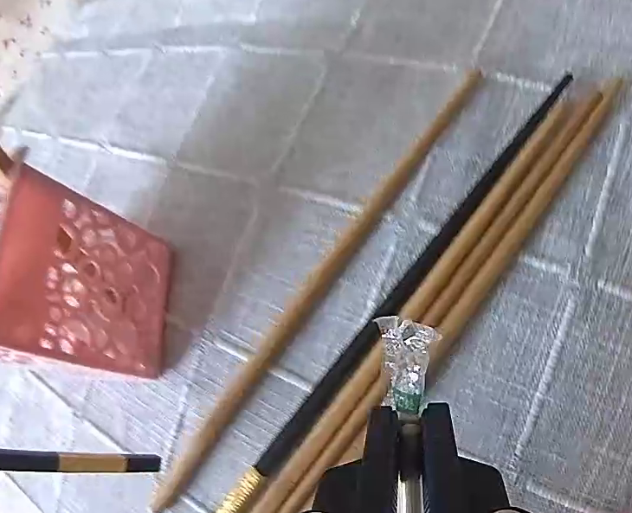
From the camera's viewpoint, the farther of the spot at (88, 71) and the spot at (463, 246) is the spot at (88, 71).
The spot at (341, 441) sits 18.9cm from the camera.
Of the spot at (450, 105) and the spot at (20, 439), the more remote from the camera is the spot at (20, 439).
When the spot at (81, 166) and the spot at (560, 344) are compared by camera distance, the farther is the spot at (81, 166).
The direct distance between the spot at (81, 166) and the spot at (560, 344) works out to 29.4cm.
The spot at (450, 105) lies at a distance from the spot at (463, 246) of about 6.4cm.
